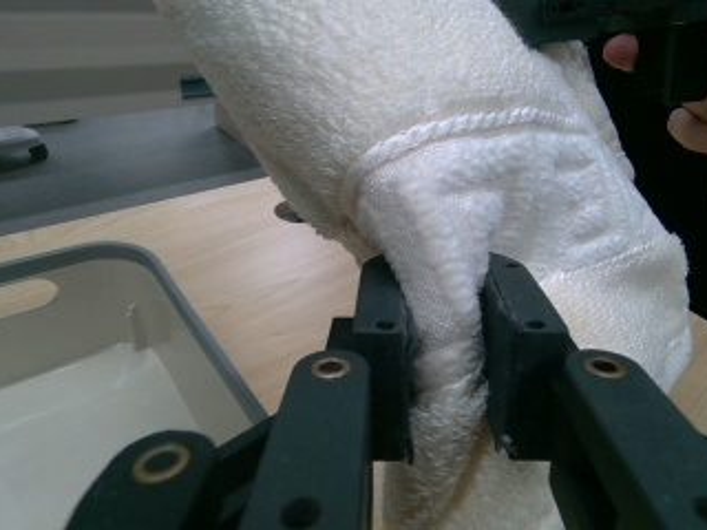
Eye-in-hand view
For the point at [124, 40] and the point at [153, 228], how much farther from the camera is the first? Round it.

79 cm.

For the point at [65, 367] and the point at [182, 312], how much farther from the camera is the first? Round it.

6 cm.

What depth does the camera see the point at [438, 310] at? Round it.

9 cm.

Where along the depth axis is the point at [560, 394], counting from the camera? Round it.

7 cm.

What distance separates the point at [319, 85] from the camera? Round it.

9 cm.

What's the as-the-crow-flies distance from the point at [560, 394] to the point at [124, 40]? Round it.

149 cm.

